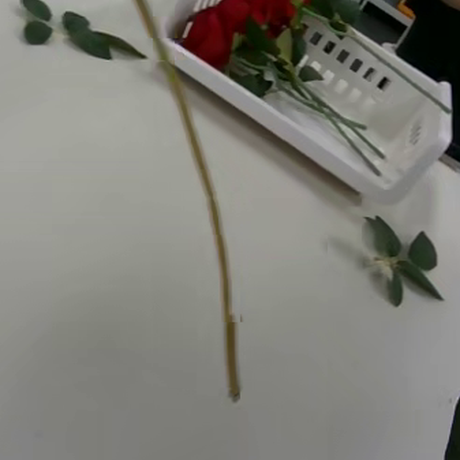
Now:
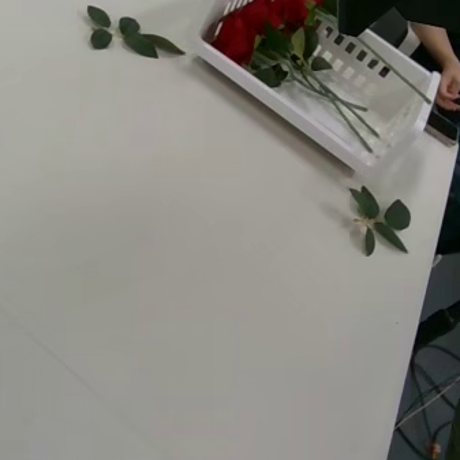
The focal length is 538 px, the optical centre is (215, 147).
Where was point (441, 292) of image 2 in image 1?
hidden
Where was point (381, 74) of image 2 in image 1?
[380, 86]
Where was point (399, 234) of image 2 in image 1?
[428, 275]
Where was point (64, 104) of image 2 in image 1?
out of view
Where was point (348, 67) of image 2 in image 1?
[341, 80]
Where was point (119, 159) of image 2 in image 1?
[55, 180]
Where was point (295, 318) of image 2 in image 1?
[318, 407]
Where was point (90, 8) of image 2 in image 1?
out of view
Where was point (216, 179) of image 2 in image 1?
[192, 208]
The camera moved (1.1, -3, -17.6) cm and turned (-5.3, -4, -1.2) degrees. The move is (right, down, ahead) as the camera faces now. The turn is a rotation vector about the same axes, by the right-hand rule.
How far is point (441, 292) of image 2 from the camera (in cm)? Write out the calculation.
Match in image 1: hidden, so can't triangulate
Depth by eye ≈ 200.6 cm
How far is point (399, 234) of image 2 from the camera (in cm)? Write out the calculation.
Match in image 1: (428, 275)
Lens distortion: small
Corrected for the turn = (428, 275) rotated by (5.3, 4, 1.2) degrees = (466, 231)
Parallax in x = 466 − 399 = 67 px
Pixels from centre = 466 − 215 = 251 px
Depth = (focal length × move right − pixels from centre × move ahead) / parallax = (538 × 1.1 − 251 × (-17.6)) / 67 = (591.8 − (-4417.6)) / 67 = 5009.4 / 67 = 74.8 cm
